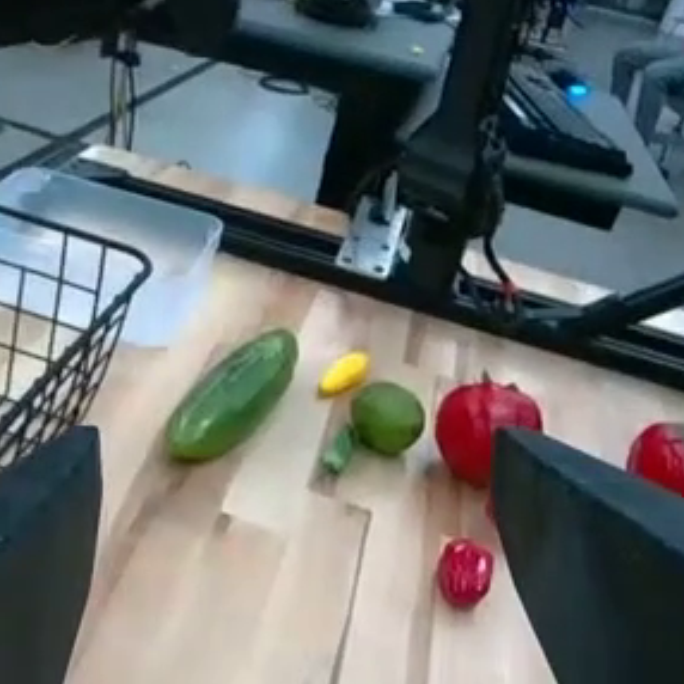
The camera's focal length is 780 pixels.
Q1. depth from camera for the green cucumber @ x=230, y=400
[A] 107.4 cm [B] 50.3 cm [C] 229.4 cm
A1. [B] 50.3 cm

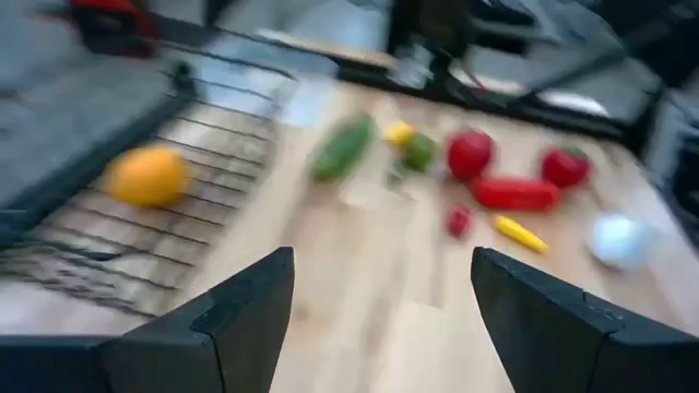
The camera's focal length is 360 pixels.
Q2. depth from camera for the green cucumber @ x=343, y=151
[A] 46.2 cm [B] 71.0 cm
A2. [A] 46.2 cm

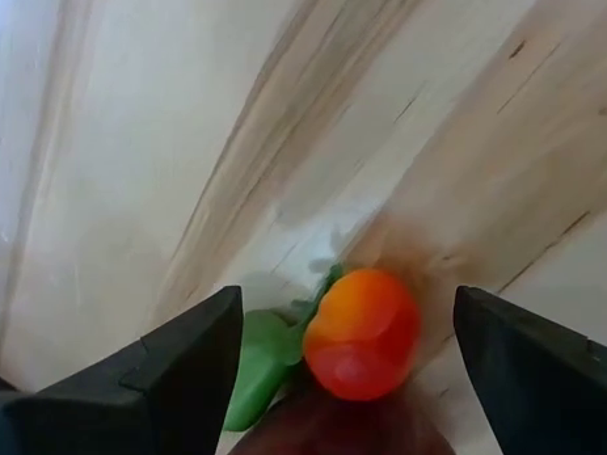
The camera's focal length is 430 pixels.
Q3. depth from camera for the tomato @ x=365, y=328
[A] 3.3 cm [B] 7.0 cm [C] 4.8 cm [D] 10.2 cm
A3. [D] 10.2 cm

